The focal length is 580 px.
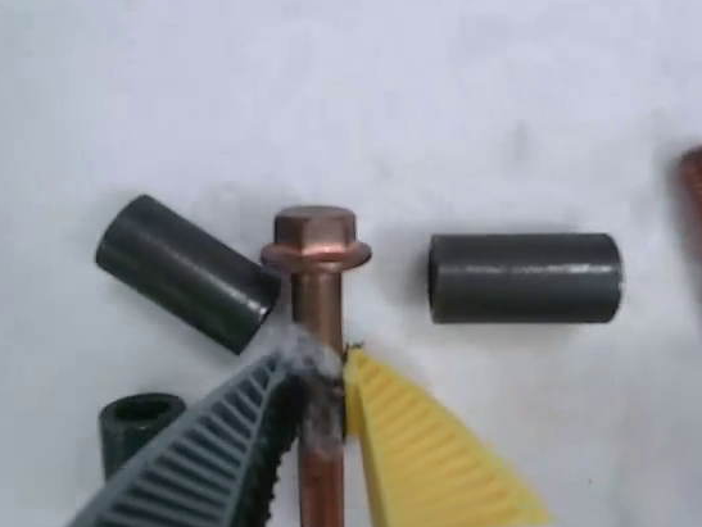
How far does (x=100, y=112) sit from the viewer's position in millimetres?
135

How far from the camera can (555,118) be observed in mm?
126

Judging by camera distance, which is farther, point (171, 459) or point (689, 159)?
point (689, 159)

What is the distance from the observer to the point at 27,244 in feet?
0.457

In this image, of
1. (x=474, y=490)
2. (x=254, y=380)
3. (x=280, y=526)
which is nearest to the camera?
(x=474, y=490)

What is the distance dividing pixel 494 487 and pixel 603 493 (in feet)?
0.214

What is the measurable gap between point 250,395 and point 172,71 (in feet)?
0.248

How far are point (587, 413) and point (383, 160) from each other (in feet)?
0.245

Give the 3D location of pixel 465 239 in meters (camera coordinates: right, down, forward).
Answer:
(0.023, -0.005, 0.117)

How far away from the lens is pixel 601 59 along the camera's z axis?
4.91 inches

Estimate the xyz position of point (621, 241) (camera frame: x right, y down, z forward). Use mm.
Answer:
(59, -5, 128)

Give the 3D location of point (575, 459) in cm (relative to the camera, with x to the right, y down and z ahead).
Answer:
(5.2, 4.6, 13.6)

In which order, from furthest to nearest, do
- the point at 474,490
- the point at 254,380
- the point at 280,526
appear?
1. the point at 280,526
2. the point at 254,380
3. the point at 474,490

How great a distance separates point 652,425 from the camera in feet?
0.439

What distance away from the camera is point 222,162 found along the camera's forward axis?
0.133 m

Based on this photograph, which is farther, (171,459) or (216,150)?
(216,150)

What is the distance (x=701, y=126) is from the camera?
124mm

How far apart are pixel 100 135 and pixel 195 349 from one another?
0.055m

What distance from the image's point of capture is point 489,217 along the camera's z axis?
12.9 centimetres

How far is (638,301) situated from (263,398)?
0.278 feet

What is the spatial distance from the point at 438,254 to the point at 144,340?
0.073 m

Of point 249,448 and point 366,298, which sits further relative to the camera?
point 366,298

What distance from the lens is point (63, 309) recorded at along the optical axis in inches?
5.48
